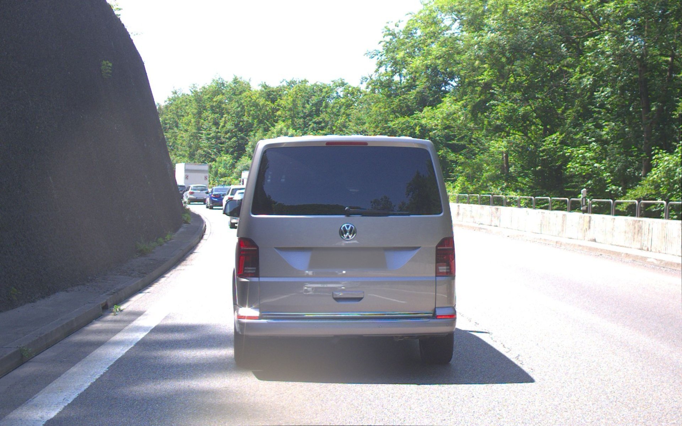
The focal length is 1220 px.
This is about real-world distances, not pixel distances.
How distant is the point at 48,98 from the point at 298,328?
1034cm

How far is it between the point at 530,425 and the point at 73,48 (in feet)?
52.1

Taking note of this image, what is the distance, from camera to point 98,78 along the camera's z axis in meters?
24.3

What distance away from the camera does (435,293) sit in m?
9.39

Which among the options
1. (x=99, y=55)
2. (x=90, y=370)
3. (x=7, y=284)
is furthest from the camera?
(x=99, y=55)

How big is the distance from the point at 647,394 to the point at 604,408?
0.80 meters

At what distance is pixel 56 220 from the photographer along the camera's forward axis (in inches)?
646

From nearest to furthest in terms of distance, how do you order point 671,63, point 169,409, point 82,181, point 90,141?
point 169,409 < point 82,181 < point 90,141 < point 671,63

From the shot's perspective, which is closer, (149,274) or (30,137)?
(30,137)

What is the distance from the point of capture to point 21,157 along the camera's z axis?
1547 centimetres

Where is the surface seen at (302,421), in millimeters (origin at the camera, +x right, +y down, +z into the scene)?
(-238, 1394, 8017)

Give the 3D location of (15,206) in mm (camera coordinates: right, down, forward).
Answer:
(-3854, -29, 14510)

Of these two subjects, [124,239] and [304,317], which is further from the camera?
[124,239]

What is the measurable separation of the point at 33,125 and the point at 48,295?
3.03m

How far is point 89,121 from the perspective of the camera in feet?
71.1

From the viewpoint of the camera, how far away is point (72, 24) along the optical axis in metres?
22.8

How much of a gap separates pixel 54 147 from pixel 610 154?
29469 mm

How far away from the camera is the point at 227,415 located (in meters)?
9.02

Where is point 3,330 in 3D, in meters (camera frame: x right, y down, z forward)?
(-3.29, 1.19, 11.91)

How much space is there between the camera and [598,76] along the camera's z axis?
46618 mm

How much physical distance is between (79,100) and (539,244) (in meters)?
15.7

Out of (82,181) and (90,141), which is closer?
(82,181)

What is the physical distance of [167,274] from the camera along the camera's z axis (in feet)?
69.2
